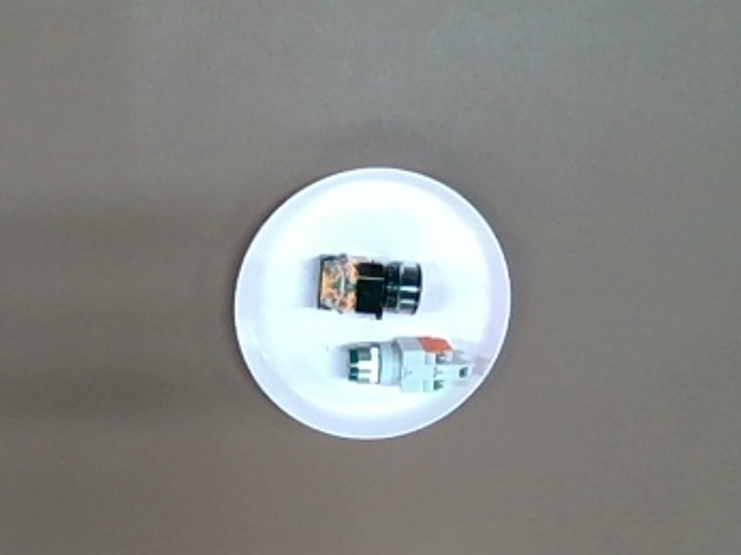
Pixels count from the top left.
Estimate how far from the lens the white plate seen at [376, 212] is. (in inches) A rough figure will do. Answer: Approximately 21 in.
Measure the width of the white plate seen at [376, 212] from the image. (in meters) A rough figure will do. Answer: Approximately 0.18 m.
